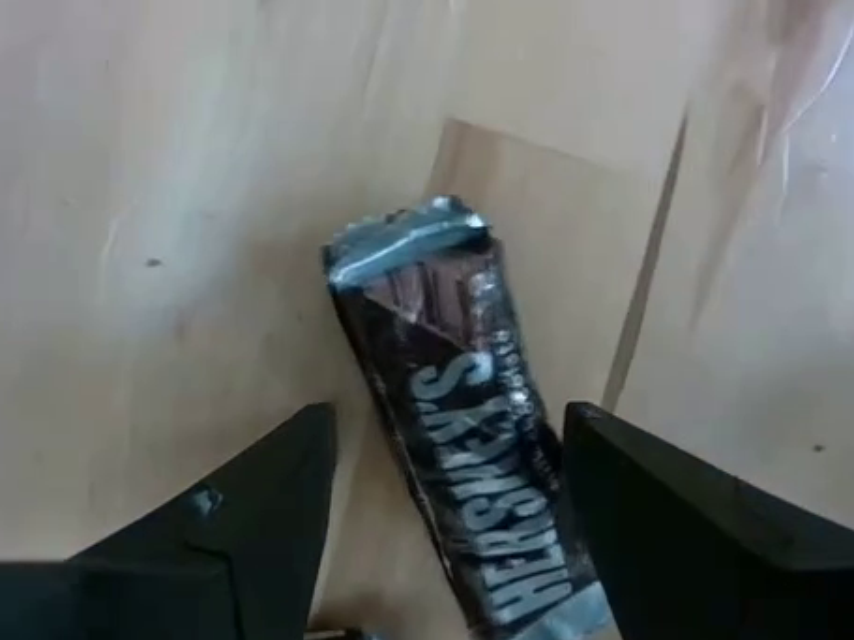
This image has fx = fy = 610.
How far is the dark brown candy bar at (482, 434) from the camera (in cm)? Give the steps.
Actual span ≈ 2.6 cm
Opposite edges: (401, 463), (545, 412)
Span in pixels = √((545 - 401)² + (463 - 412)²) = 153 px
Distance from the camera = focal length × actual span / span in pixels = 610 × 2.6 / 153 = 10.4 cm
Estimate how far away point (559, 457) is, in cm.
10.7
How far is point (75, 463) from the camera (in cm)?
10.1
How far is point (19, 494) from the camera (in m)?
0.10
